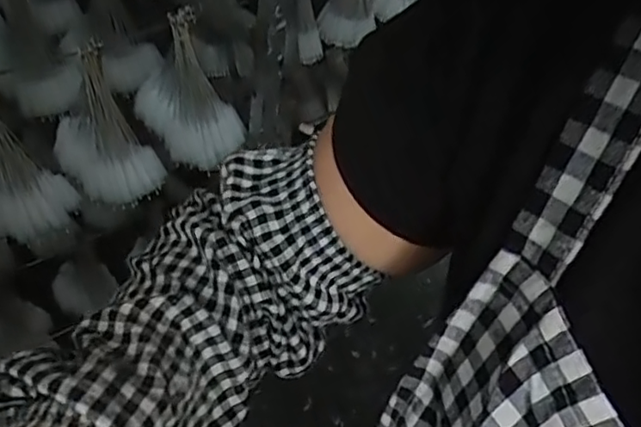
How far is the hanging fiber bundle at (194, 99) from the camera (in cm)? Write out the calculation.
Edge pixels: (168, 14), (230, 154)
Physical span ≈ 23.5 cm
Span in pixels = √((230 − 168)² + (154 − 14)²) = 153 px
Focal length ≈ 640 px
Distance from the camera = focal length × physical span ÷ span in pixels = 640 × 23.5 ÷ 153 = 98.3 cm
